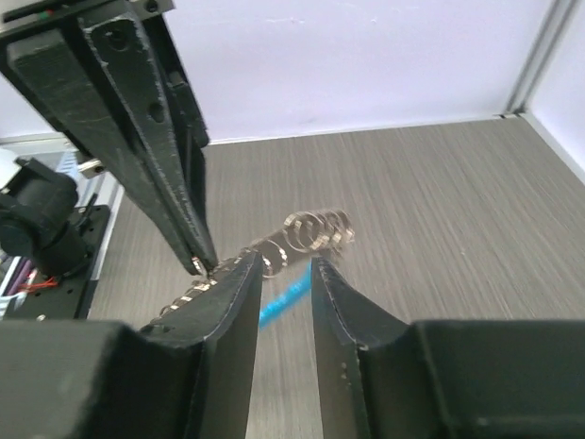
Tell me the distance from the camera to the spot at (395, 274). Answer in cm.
I'd say 46 cm.
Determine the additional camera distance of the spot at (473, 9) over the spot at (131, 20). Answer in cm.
44 cm, approximately.
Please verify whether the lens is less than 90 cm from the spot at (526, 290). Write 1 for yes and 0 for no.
1
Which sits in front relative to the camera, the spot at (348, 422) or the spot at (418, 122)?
The spot at (348, 422) is nearer.
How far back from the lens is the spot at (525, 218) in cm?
Maybe 51 cm.
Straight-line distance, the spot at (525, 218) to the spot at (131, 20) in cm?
approx 54 cm
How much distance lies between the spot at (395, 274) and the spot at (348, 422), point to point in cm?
41 cm or so.
